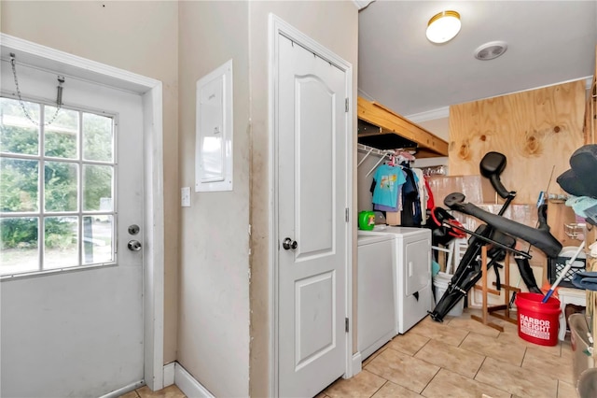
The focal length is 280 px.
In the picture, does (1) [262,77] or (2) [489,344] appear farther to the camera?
(2) [489,344]

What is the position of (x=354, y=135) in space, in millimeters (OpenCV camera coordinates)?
(391, -442, 1933)

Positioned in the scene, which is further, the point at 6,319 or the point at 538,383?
the point at 538,383

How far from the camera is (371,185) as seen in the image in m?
3.18

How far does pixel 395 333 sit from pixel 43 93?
9.67 ft

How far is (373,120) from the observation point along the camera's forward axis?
7.81 feet

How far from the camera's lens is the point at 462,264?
280cm

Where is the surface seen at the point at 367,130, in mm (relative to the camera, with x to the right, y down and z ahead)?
(684, -675, 2748)

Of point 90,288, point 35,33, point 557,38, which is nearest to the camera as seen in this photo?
point 35,33

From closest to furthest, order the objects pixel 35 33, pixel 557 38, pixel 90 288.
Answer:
pixel 35 33, pixel 90 288, pixel 557 38

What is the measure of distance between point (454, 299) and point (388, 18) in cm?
258

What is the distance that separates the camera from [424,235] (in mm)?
2785

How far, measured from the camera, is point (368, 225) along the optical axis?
269cm

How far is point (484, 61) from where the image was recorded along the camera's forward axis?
8.54 feet

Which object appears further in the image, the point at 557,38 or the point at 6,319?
the point at 557,38

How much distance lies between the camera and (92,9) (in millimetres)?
1494

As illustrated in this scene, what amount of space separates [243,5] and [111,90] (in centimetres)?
97

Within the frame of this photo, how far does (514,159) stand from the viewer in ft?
10.6

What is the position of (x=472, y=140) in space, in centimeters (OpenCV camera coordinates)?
(217, -73, 348)

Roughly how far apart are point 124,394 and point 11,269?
3.14 feet

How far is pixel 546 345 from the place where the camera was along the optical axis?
7.52ft

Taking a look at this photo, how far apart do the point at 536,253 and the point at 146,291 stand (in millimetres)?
3673

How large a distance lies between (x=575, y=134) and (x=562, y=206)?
0.77 m
